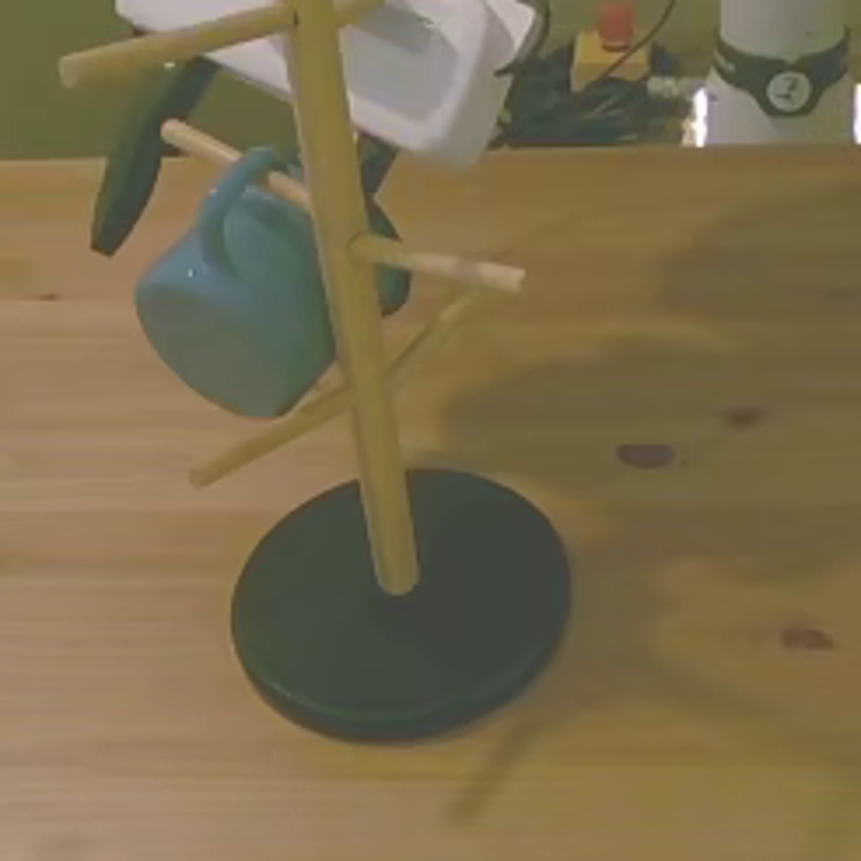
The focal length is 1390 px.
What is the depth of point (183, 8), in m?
0.63
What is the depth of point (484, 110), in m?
0.59
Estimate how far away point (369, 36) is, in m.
0.60
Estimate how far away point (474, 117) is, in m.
0.58
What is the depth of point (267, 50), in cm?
61.0
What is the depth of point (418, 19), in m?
0.59
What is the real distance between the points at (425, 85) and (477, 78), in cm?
2.3
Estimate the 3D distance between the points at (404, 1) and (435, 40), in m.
0.03
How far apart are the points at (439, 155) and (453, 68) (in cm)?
3.7
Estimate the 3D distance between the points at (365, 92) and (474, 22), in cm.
5.5
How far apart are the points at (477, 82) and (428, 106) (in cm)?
2.3
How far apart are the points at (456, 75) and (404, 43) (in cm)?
3.1
